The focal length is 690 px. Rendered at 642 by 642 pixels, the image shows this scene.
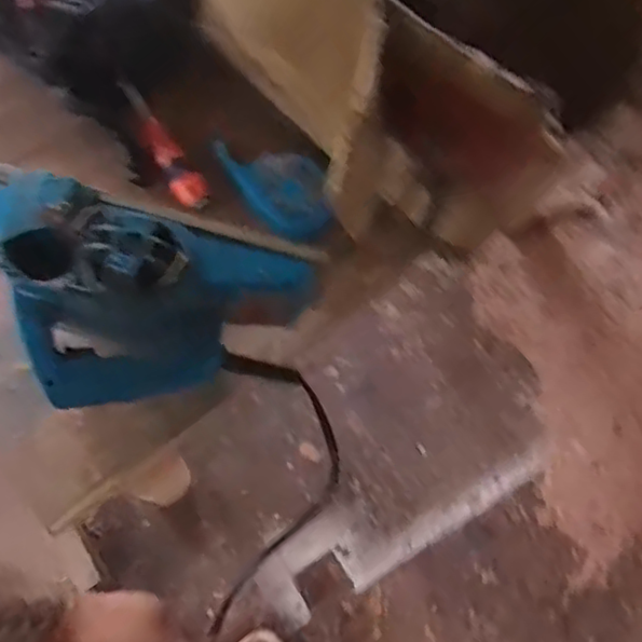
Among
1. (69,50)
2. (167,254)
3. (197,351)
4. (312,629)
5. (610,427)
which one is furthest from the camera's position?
(610,427)

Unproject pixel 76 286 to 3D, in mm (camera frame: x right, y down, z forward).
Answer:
(-202, -28, 558)

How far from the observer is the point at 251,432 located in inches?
58.65

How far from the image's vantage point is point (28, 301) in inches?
22.75

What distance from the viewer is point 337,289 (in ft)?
2.381

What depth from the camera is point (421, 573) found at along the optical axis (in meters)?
1.482

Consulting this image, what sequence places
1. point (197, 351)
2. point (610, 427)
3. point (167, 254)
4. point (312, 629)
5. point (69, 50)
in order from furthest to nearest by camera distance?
point (610, 427)
point (312, 629)
point (69, 50)
point (197, 351)
point (167, 254)

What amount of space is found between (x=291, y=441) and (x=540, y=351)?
0.655 metres

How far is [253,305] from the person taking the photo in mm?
610

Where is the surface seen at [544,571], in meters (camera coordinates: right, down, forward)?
(0.476, 0.535, 1.516)

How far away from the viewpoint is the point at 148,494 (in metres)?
1.308

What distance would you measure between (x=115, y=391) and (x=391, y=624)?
1.053 metres

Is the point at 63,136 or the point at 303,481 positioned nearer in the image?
the point at 63,136

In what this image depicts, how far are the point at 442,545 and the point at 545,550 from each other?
21.9 cm

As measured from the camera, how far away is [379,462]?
4.953ft

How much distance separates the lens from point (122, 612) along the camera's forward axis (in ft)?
1.566

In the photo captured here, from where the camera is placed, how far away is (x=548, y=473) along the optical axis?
5.037 ft

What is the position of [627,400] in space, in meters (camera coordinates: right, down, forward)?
(0.707, 0.185, 1.649)

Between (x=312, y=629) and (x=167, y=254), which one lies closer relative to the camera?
(x=167, y=254)

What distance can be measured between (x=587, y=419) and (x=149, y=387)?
1321 mm

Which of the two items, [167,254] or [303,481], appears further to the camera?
[303,481]

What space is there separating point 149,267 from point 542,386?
1328 mm

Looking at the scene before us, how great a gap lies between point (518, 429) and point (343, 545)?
1.508ft
